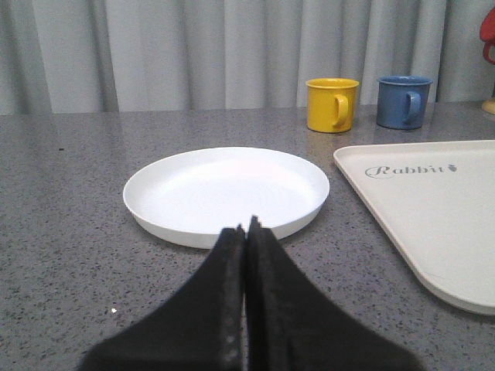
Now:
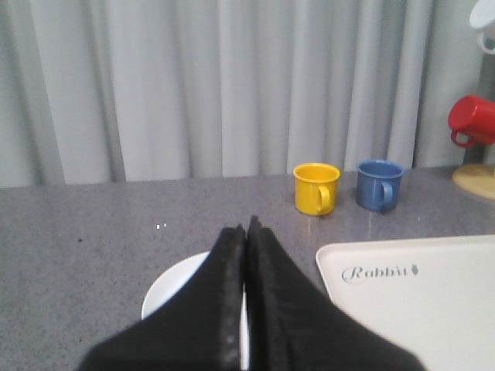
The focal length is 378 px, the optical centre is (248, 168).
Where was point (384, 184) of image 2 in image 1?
[411, 93]
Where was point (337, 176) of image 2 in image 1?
[356, 86]
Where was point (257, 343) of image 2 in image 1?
on the gripper
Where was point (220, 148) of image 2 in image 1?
[222, 75]
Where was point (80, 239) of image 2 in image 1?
[61, 149]
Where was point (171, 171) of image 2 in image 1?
[168, 101]
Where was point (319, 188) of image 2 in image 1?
[336, 96]
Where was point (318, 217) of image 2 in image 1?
[333, 134]
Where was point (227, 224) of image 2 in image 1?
[229, 139]
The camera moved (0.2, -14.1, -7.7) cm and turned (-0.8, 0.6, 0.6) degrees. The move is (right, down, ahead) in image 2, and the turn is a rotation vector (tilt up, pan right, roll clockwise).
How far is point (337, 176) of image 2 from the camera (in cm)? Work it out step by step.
Same point in image 1: (356, 86)
Lens distortion: small
With the camera's turn undone = (356, 86) rotated by (0.8, -0.6, -0.6) degrees = (351, 80)
Shift in y = 80 - 176 = -96 px
Pixels from centre = 80 - 168 = -88 px
Depth = (focal length * move down - pixels from centre * move ahead) / shift = (378 * (-14.1) - (-88) * (-7.7)) / (-96) = (-5329.8 - 677.6) / (-96) = -6007.4 / (-96) = 62.6 cm
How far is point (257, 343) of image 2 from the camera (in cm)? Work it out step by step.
Same point in image 1: it moves with the camera, so can't triangulate
Depth by eye: about 8.1 cm
